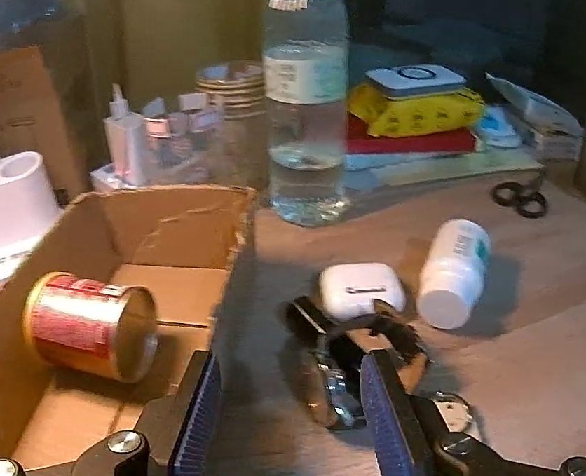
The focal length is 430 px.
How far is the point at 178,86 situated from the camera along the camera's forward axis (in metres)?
0.440

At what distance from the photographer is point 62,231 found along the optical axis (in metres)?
0.257

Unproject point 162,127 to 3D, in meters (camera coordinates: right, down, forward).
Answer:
(-0.095, -0.081, 0.297)

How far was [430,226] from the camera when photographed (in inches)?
14.24

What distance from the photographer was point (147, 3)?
0.378m

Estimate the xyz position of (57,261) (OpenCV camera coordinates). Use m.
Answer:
(-0.152, 0.014, 0.250)

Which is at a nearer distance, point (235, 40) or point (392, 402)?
point (392, 402)

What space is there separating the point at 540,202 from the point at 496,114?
158mm

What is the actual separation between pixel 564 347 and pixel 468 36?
1.981ft

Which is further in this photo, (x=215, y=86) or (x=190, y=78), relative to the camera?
(x=190, y=78)

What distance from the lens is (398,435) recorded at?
0.080 meters

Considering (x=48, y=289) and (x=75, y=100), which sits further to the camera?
(x=75, y=100)

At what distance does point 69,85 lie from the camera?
0.341 meters

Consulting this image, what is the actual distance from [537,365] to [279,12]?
0.960 ft

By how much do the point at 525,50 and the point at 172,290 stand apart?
84.3 cm

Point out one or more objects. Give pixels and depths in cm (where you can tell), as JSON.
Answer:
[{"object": "white earbud case", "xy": [360, 288], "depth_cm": 27.1}, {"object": "water bottle", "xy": [304, 84]}, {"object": "wooden desk", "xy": [577, 392], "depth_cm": 21.7}, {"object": "wristwatch", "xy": [338, 378], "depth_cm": 19.6}, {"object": "toppled white pill bottle", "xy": [455, 273], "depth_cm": 25.4}]

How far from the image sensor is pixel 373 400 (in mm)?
100

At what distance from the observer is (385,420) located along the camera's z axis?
0.088 meters
